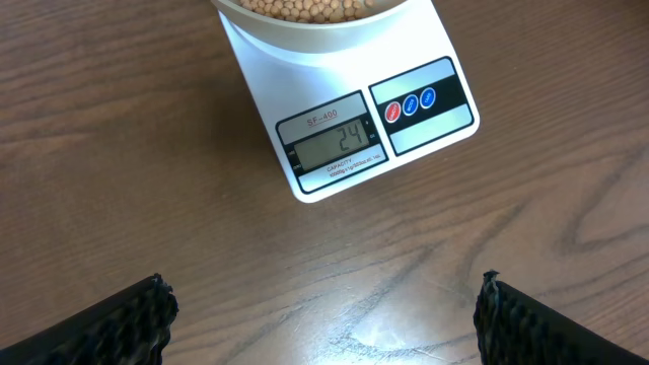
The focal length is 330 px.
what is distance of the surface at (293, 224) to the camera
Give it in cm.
25 cm
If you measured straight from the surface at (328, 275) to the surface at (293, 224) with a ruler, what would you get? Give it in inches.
2 in
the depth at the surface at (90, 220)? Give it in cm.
24 cm
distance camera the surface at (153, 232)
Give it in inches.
9 in
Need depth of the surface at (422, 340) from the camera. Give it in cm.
24 cm
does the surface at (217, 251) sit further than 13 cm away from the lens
yes
